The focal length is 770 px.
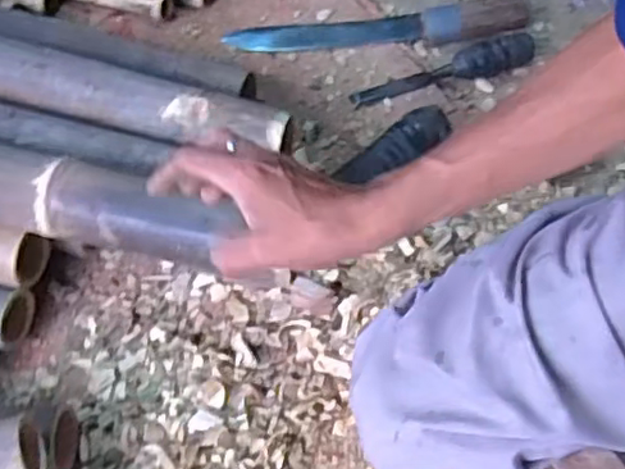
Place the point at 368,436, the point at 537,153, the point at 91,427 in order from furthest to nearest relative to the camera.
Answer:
the point at 91,427
the point at 368,436
the point at 537,153

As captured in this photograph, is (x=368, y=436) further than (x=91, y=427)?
No

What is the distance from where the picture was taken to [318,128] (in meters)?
0.749

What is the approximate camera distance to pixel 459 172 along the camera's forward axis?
1.377ft

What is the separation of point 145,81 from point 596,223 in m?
0.396

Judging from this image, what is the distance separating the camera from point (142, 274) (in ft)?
2.239

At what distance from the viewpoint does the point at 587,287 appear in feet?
1.514

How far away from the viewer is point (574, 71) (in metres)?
0.397

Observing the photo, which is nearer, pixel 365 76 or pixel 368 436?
pixel 368 436

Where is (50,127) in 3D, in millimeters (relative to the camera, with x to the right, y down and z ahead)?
(-217, -89, 641)

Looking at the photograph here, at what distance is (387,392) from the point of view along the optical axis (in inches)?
19.69

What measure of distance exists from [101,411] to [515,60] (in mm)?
518

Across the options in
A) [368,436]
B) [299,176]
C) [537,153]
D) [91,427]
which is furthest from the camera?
[91,427]

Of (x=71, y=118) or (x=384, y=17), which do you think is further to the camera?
(x=384, y=17)

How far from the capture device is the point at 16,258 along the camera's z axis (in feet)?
2.021

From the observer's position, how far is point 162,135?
2.125 feet

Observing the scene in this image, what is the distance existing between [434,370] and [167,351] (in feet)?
0.818

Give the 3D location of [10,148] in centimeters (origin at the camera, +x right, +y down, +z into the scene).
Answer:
(-23.8, -6.9, 61.3)

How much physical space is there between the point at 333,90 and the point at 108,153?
0.254 metres

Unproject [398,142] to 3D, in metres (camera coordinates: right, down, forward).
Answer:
(0.079, -0.084, 0.697)

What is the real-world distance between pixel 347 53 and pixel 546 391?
0.449m

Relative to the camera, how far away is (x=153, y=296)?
67.5cm

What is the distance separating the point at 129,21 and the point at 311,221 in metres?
0.495
